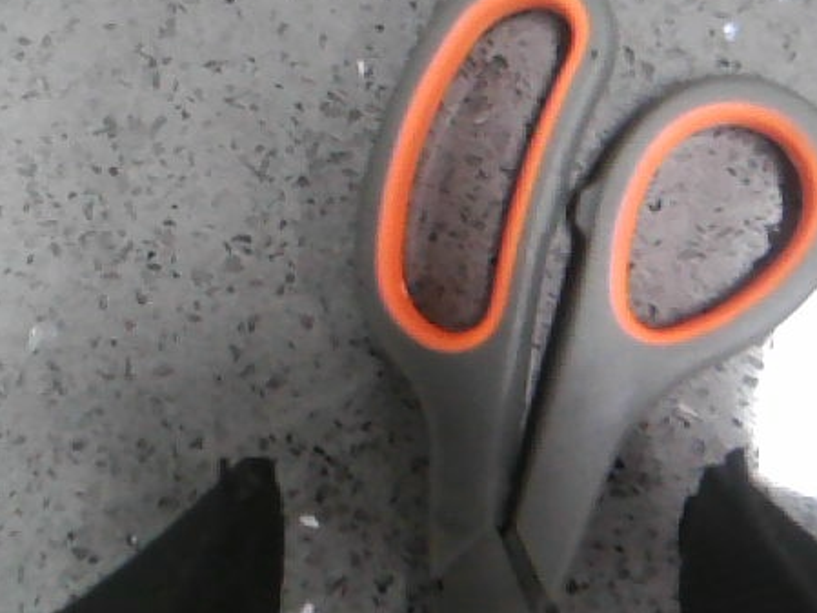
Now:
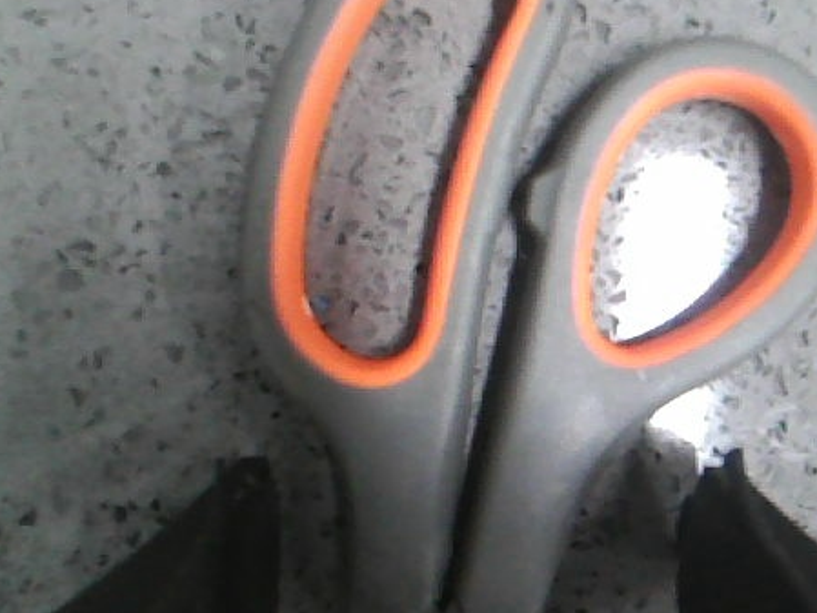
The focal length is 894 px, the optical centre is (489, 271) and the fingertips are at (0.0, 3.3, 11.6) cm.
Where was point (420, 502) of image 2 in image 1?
[484, 446]
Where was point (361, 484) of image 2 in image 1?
[440, 431]
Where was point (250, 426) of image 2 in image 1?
[360, 381]
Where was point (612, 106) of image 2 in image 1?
[645, 132]
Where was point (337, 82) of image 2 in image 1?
[431, 113]
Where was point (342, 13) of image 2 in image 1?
[436, 59]
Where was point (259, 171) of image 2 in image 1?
[371, 182]
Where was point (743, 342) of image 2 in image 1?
[751, 328]
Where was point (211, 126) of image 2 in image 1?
[338, 148]
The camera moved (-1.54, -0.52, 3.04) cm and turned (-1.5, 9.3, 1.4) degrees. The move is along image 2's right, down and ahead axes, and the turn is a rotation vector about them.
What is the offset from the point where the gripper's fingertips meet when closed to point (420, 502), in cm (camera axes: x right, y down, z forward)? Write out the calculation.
Match in image 1: (484, 446)
Lens distortion: small
With the camera's turn undone = (484, 446) rotated by (1.5, -9.3, -1.4) degrees = (342, 426)
Disparity in x = 342 − 420 = -78 px
Pixels from centre = 342 − 489 = -147 px
Depth = (focal length × move right − pixels from centre × move ahead) / disparity = (894 × (-1.54) − (-147) × 3.04) / (-78) = (-1376.76 − (-446.88)) / (-78) = -929.88 / (-78) = 11.9 cm
Right of the camera = (x − centre x) × depth / focal length = (420 − 489) × 11.9 / 894 = -0.9 cm
Down from the camera = (y − centre y) × depth / focal length = (502 − 271) × 11.9 / 894 = 3.1 cm
Offset = (right, down, depth) − fingertips = (-0.9, 3.1, 11.9) − (0.0, 3.3, 11.6) = (-0.9, -0.2, 0.3) cm
Between the fingers? yes
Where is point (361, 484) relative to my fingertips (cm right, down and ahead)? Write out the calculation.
Match in image 1: (440, 431)
Lens distortion: small
With the camera's turn undone = (440, 431) rotated by (1.5, -9.3, -1.4) degrees = (296, 413)
Disparity in y = 413 − 484 = -71 px
Pixels from centre = 413 − 271 = 142 px
Depth = (focal length × move down − pixels from centre × move ahead) / disparity = (894 × (-0.52) − 142 × 3.04) / (-71) = (-464.88 − 431.68) / (-71) = -896.56 / (-71) = 12.6 cm
Right of the camera = (x − centre x) × depth / focal length = (361 − 489) × 12.6 / 894 = -1.8 cm
Down from the camera = (y − centre y) × depth / focal length = (484 − 271) × 12.6 / 894 = 3.0 cm
Offset = (right, down, depth) − fingertips = (-1.8, 3.0, 12.6) − (0.0, 3.3, 11.6) = (-1.8, -0.3, 1.0) cm
Between the fingers? maybe
